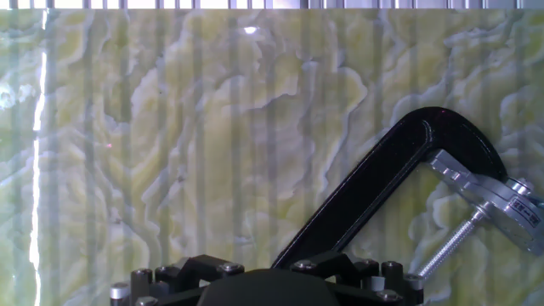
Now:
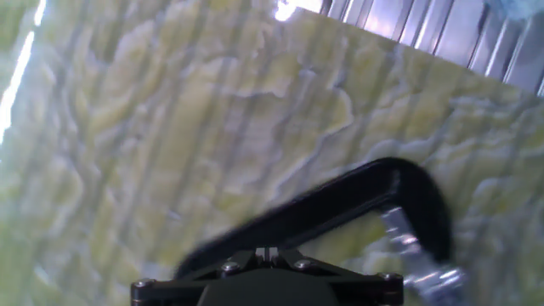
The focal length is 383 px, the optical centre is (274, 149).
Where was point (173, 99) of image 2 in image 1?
[199, 133]
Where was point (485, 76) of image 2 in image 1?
[467, 9]
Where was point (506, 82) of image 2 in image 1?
[486, 7]
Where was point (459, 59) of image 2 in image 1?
[438, 3]
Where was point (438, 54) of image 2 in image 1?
[418, 6]
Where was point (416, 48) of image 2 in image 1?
[397, 7]
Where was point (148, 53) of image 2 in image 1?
[162, 100]
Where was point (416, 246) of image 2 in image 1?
[473, 176]
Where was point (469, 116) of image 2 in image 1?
[467, 49]
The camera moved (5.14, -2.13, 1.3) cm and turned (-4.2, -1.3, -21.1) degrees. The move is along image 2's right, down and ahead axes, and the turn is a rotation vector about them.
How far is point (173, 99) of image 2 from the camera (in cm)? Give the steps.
In image 1: (199, 133)
Lens distortion: small
Corrected for the turn = (199, 133) rotated by (4.2, 1.3, 21.1) degrees = (223, 81)
Shift in x = 223 − 173 = 50 px
Pixels from centre = 223 − 274 = -51 px
Depth = (focal length × move right − pixels from centre × move ahead) / shift = (383 × 5.14 − (-51) × 1.3) / 50 = (1968.62 − (-66.3)) / 50 = 2034.92 / 50 = 40.7 cm
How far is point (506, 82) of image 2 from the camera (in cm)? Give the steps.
In image 1: (486, 7)
Lens distortion: small
Corrected for the turn = (486, 7) rotated by (4.2, 1.3, 21.1) degrees = (546, 64)
Shift in x = 546 − 506 = 40 px
Pixels from centre = 546 − 274 = 272 px
Depth = (focal length × move right − pixels from centre × move ahead) / shift = (383 × 5.14 − 272 × 1.3) / 40 = (1968.62 − 353.6) / 40 = 1615.02 / 40 = 40.4 cm
